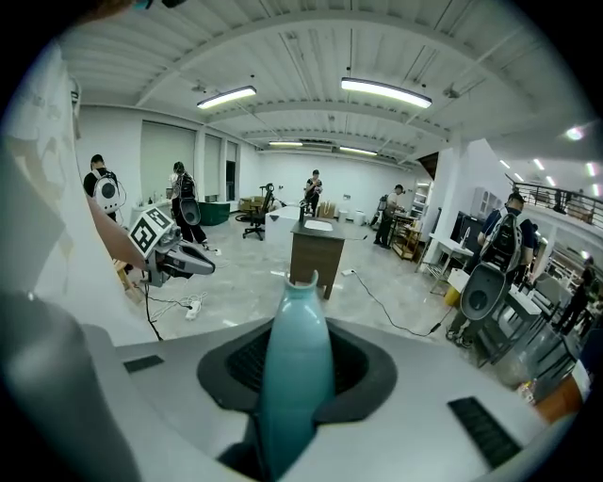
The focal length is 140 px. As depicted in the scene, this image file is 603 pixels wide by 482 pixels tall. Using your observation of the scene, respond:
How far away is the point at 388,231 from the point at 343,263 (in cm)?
186.3

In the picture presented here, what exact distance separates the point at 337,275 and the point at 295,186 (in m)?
4.590

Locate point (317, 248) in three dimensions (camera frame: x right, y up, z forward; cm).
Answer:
(16.0, -0.5, 128.3)

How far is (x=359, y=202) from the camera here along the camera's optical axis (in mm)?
5219

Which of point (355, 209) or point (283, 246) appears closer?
point (283, 246)

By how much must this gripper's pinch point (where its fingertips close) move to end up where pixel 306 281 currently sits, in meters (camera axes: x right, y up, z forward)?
(0.074, -0.306, 1.355)

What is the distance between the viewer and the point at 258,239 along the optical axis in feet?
9.561

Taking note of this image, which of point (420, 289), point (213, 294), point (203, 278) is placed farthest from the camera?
point (420, 289)

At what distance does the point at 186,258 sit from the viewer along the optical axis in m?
0.254

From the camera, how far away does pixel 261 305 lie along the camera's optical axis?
1.368 m

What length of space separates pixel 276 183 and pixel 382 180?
167.07 inches

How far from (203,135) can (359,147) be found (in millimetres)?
4694

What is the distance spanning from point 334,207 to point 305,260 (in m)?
4.298

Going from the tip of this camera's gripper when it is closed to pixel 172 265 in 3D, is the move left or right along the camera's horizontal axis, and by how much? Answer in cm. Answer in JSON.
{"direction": "left", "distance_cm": 26.9}

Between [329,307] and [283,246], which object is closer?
[329,307]

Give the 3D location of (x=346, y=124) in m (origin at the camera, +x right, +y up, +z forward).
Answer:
(1.157, 3.100, 2.842)

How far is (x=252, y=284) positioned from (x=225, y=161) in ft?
14.661

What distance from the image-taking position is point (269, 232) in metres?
2.697

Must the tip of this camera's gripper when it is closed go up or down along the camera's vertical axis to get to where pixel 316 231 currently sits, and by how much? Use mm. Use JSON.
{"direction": "up", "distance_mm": 207}

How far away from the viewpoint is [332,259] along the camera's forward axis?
1316 mm

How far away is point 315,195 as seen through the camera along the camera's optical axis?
3.728 metres

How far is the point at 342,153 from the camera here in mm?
4493

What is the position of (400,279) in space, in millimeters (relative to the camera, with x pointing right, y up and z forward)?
(1662, -521, 2045)

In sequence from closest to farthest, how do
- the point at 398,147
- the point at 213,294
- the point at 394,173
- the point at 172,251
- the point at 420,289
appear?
the point at 172,251, the point at 213,294, the point at 420,289, the point at 398,147, the point at 394,173

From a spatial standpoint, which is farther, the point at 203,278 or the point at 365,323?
the point at 203,278

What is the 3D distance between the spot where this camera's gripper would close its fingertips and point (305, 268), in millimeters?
1300

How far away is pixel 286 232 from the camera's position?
8.492 feet
